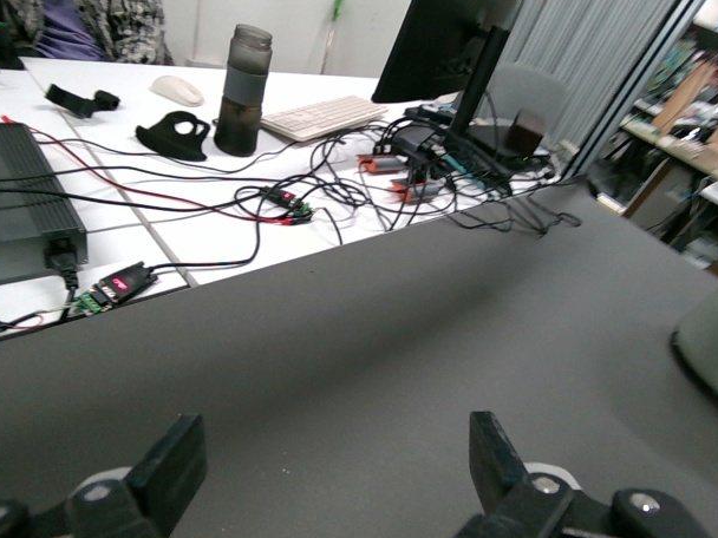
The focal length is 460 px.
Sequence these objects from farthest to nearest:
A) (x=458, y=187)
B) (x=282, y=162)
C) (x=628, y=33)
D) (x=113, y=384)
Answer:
(x=628, y=33) > (x=458, y=187) > (x=282, y=162) > (x=113, y=384)

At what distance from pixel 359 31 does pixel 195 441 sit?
2841 mm

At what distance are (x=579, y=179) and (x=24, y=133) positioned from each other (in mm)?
1314

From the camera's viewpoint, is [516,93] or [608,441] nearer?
[608,441]

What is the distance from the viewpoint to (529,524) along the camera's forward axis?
9.1 centimetres

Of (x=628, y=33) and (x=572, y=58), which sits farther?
(x=572, y=58)

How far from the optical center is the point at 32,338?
445 mm

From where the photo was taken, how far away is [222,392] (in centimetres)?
46.5

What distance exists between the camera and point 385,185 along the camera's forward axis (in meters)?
0.941

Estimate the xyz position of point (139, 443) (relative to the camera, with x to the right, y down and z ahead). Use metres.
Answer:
(-0.192, 0.152, 0.401)

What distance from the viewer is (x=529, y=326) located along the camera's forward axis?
720 mm

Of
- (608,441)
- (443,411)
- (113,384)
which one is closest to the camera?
(113,384)

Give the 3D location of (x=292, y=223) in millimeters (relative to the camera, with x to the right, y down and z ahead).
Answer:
(-107, -73, 741)

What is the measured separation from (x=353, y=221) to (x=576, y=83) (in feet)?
6.524

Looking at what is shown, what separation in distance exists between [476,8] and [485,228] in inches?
17.51

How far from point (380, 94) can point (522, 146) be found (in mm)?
561

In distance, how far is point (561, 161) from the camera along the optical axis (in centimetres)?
137.4

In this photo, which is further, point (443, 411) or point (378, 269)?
point (378, 269)

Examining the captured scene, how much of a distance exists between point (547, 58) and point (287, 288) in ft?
7.512

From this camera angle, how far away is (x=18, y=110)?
2.436 ft

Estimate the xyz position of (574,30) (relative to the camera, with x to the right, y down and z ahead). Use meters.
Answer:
(1.049, -1.164, 2.190)

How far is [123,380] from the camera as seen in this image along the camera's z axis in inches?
17.35

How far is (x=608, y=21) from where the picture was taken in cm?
208.0
